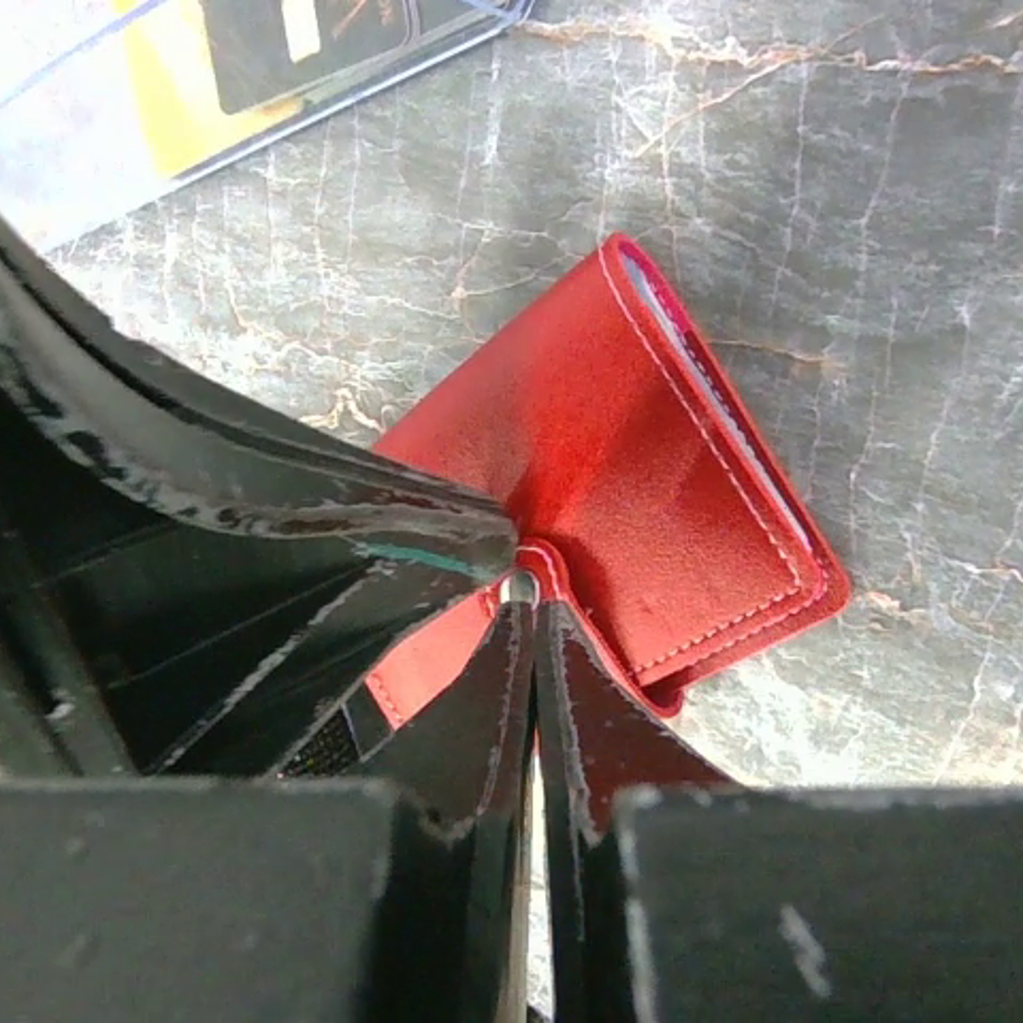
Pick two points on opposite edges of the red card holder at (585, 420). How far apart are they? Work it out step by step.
Physical span ≈ 7.7 cm
Edges: (496, 334), (763, 647)
Span in the image = √((763 − 496)² + (647 − 334)²) = 411 px
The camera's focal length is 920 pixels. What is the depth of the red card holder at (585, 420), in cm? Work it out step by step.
Depth = focal length × physical span / span in the image = 920 × 7.7 / 411 = 17.2 cm
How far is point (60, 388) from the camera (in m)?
0.079
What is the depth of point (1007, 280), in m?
0.143
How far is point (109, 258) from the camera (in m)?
0.255
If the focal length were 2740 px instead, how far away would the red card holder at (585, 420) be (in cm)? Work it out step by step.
Depth = focal length × physical span / span in the image = 2740 × 7.7 / 411 = 51.3 cm
